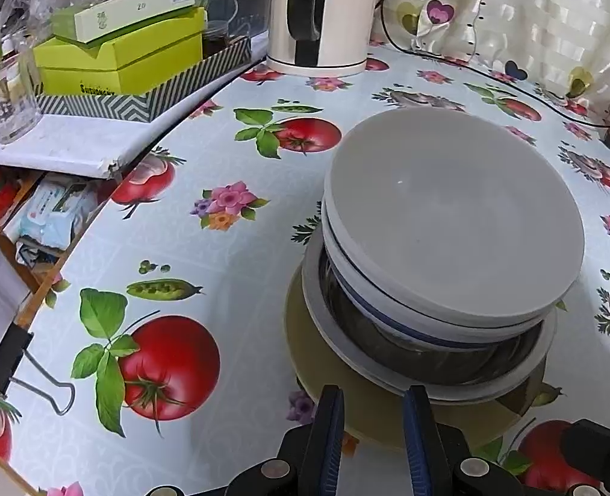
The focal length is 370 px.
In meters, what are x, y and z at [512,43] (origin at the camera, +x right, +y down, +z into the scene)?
(0.331, -0.372, 0.498)

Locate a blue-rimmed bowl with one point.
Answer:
[373, 303]

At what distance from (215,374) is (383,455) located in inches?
4.01

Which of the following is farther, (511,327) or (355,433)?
(355,433)

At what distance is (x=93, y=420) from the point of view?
0.17 meters

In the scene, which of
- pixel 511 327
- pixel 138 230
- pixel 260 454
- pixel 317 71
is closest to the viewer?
pixel 511 327

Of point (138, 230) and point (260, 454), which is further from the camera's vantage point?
point (138, 230)

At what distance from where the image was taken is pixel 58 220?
59.1 centimetres

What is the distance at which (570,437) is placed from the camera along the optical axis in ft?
0.29

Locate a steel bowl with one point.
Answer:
(373, 336)

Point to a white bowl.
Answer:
(454, 228)

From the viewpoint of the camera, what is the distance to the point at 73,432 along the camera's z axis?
16.9cm

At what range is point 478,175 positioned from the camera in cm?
15.4

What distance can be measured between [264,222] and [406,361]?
164mm

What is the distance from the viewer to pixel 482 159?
15.5cm

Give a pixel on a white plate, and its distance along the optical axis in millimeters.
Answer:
(340, 351), 141 millimeters

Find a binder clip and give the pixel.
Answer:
(21, 363)

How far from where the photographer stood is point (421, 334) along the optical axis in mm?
121

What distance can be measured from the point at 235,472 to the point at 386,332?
10.8cm

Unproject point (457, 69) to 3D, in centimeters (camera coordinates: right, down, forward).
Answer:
(24.4, -32.0, 55.0)

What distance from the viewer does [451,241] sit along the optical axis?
0.451 ft

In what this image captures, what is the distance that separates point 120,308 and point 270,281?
10.4cm
